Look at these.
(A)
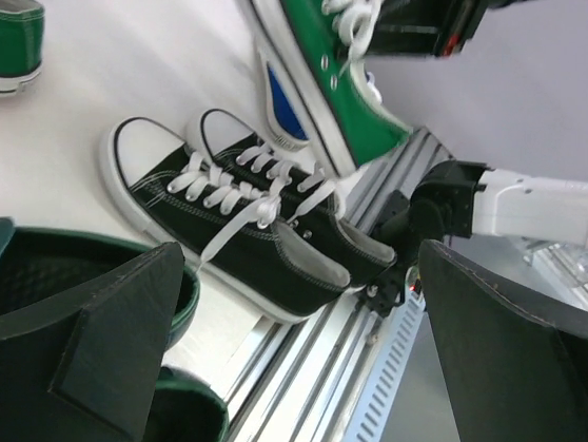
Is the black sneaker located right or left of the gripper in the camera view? left
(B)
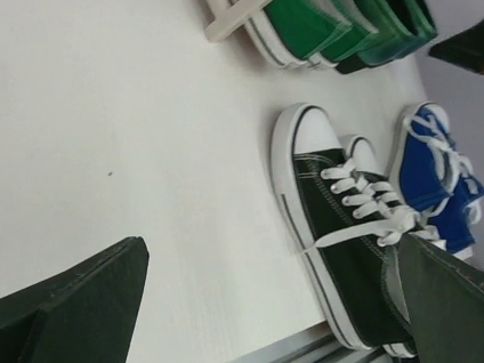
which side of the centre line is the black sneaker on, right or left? right
